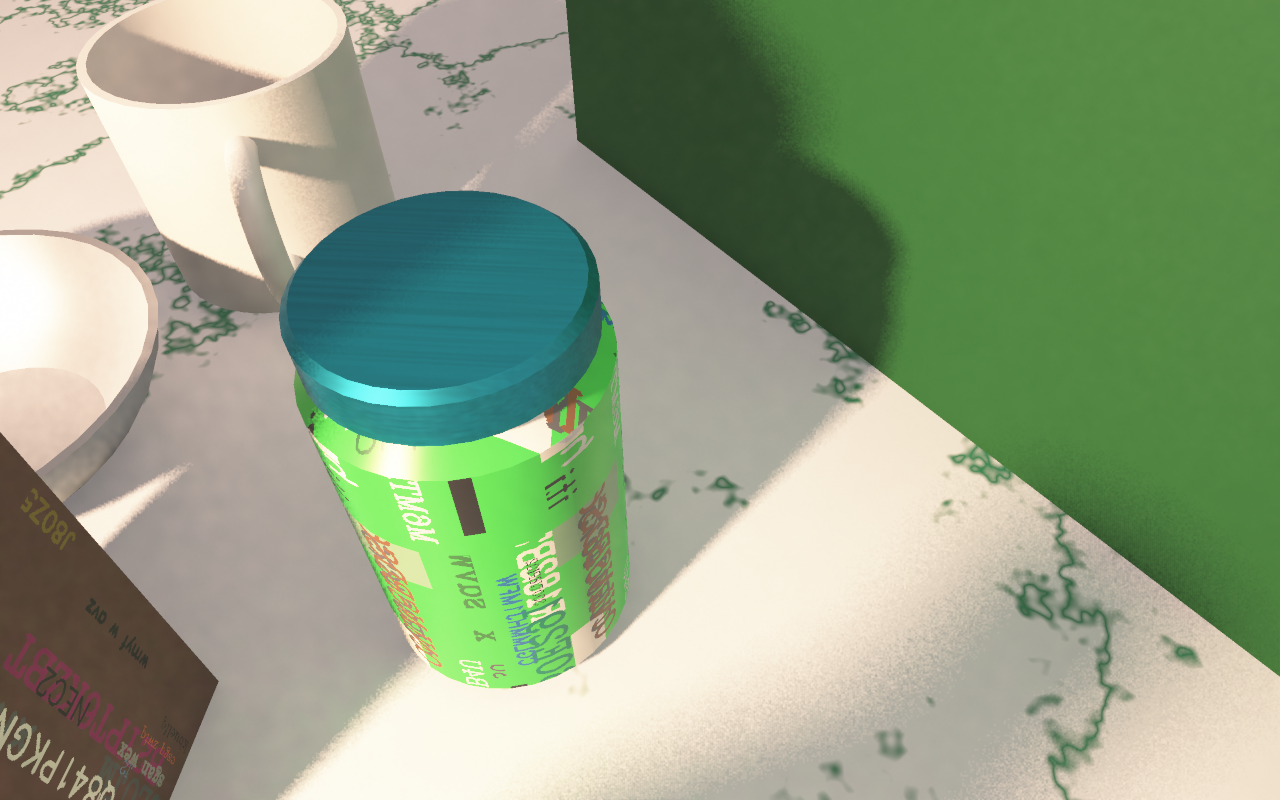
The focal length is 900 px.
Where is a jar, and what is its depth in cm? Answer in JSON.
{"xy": [470, 426], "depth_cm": 16.0}
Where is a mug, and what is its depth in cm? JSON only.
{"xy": [268, 126], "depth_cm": 29.0}
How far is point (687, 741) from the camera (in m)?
0.231
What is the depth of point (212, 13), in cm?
33.8
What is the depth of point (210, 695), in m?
0.240
